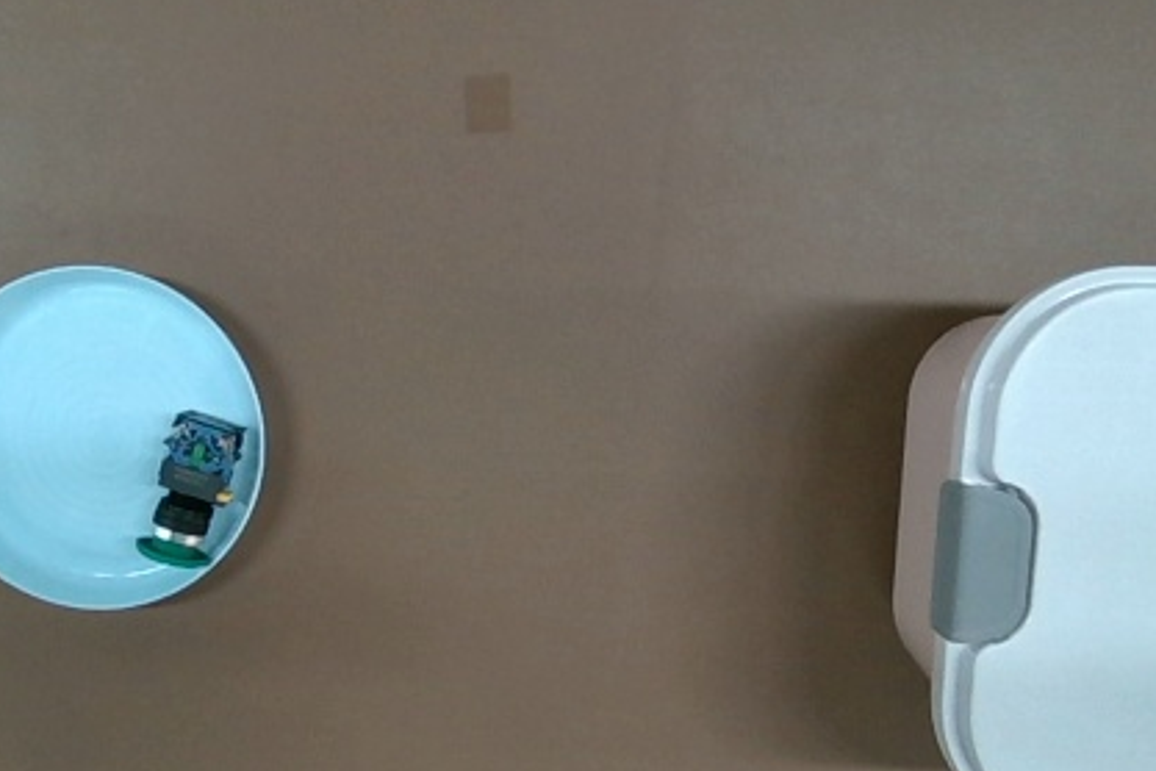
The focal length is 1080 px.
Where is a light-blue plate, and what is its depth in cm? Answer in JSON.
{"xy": [56, 392], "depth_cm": 58.5}
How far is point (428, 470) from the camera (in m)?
0.586
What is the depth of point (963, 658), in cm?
43.7
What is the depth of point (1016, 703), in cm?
43.6
